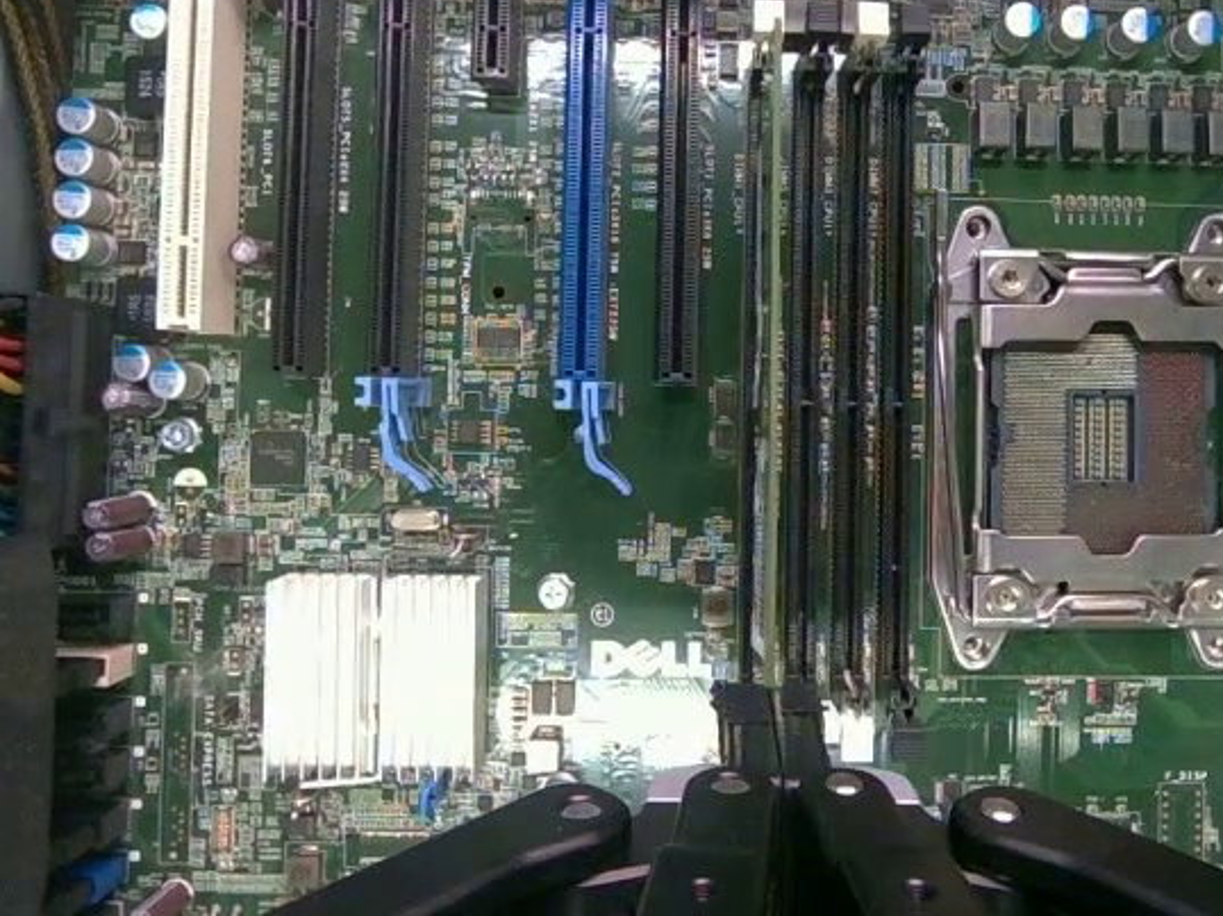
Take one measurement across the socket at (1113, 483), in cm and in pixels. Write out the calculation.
Physical size ≈ 8.4 cm
Edges: (1109, 625), (1120, 255)
Size in pixels = √((1120 - 1109)² + (625 - 255)²) = 370 px
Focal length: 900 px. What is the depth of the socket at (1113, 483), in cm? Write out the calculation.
Depth = focal length · physical size / size in pixels = 900 · 8.4 / 370 = 20.4 cm
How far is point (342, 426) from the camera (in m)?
0.201
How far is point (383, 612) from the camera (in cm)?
19.3
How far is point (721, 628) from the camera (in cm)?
20.2
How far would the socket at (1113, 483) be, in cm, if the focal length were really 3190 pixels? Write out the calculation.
Depth = focal length · physical size / size in pixels = 3190 · 8.4 / 370 = 72.4 cm
